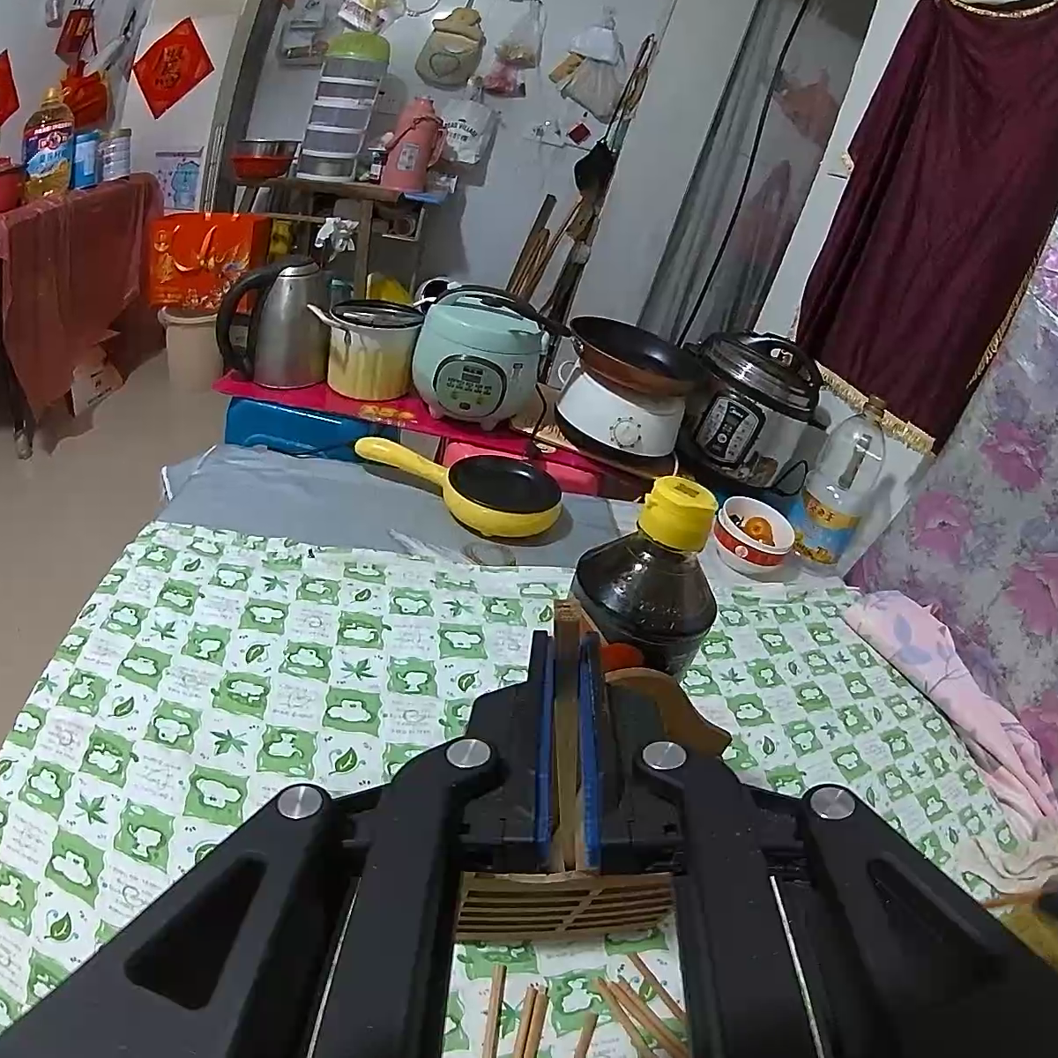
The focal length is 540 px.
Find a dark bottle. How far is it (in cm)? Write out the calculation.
Position in the image: (644, 600)
Edges: (624, 535), (713, 622)
Span in the image = √((713 − 624)² + (622 − 535)²) = 124 px
Physical span ≈ 6.1 cm
Depth = focal length × physical span ÷ span in the image = 540 × 6.1 ÷ 124 = 26.6 cm
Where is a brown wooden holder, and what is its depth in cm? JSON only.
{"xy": [564, 905], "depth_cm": 23.2}
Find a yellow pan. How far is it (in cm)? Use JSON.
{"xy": [494, 495], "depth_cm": 66.6}
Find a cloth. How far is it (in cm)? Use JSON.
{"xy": [229, 689], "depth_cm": 35.3}
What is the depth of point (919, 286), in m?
0.756
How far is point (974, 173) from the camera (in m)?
0.587
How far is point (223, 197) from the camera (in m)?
1.634
